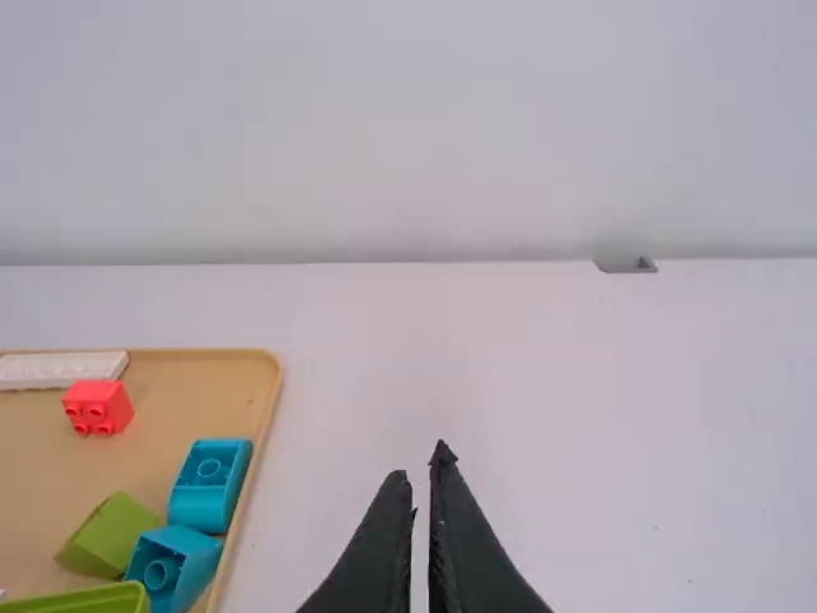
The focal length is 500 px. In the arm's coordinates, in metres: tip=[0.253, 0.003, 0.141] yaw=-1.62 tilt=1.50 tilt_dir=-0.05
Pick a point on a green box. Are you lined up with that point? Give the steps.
Green box: at (97, 549)
Going straight down, the gripper lands: below the image
Gap right in the image ≈ -0.167 m
Gap up in the image ≈ 0.093 m
Image right, in the arm's axes = (cos(yaw), sin(yaw)) = (cos(-1.62), sin(-1.62)) = (-0.049, -0.999)
Image up, in the arm's axes = (-sin(yaw), cos(yaw)) = (0.999, -0.049)
Move = gap right × image right + gap up × image up = -0.167 × (-0.049, -0.999) + 0.093 × (0.999, -0.049) = (0.101, 0.162) m
New position = tip + move = (0.253, 0.003) + (0.101, 0.162) = (0.354, 0.165) m
Distance to move = √(0.101² + 0.162²) = 0.191 m
Lined up (within 0.02 m)? 0.191 ≥ 0.02, so no
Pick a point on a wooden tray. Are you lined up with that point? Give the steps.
Wooden tray: at (192, 395)
Going straight down, the gripper lands: below the image
Gap right in the image ≈ -0.178 m
Gap up in the image ≈ 0.234 m
Image right, in the arm's axes = (cos(yaw), sin(yaw)) = (cos(-1.62), sin(-1.62)) = (-0.049, -0.999)
Image up, in the arm's axes = (-sin(yaw), cos(yaw)) = (0.999, -0.049)
Move = gap right × image right + gap up × image up = -0.178 × (-0.049, -0.999) + 0.234 × (0.999, -0.049) = (0.242, 0.166) m
New position = tip + move = (0.253, 0.003) + (0.242, 0.166) = (0.495, 0.169) m
Distance to move = √(0.242² + 0.166²) = 0.293 m
Lined up (within 0.02 m)? 0.293 ≥ 0.02, so no
